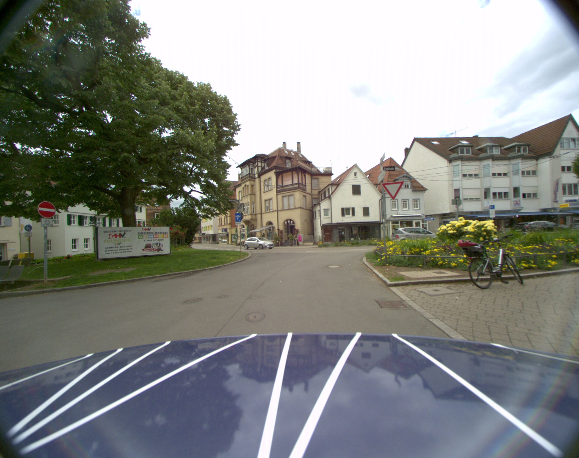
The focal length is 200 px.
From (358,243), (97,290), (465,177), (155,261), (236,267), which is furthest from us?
(465,177)

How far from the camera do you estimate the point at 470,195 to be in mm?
26576

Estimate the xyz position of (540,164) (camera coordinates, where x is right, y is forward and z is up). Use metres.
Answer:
(33.06, 26.90, 8.84)

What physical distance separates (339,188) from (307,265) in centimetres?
1848

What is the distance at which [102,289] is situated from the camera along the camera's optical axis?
7.07 meters

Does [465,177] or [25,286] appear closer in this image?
[25,286]

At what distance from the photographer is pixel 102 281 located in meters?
7.73

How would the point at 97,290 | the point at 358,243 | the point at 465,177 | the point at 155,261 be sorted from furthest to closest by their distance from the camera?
the point at 465,177
the point at 358,243
the point at 155,261
the point at 97,290

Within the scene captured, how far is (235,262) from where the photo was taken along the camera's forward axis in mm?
11430

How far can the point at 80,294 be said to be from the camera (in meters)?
6.80

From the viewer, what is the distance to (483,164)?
87.0 ft

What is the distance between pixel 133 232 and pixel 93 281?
505cm

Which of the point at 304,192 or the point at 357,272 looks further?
the point at 304,192

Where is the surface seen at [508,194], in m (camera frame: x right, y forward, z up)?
(29.05, 27.08, 4.82)

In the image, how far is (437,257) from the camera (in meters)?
6.81

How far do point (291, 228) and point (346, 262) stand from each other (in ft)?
70.3

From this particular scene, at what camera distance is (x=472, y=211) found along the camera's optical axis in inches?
1047

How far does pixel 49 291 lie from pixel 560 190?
155 ft

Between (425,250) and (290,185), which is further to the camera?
(290,185)

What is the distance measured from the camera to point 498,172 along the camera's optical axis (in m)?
26.9

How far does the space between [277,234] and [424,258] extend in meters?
24.4

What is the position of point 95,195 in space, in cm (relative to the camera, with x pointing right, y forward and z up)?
(-1376, 1429, 250)

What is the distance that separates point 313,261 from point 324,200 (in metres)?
16.7
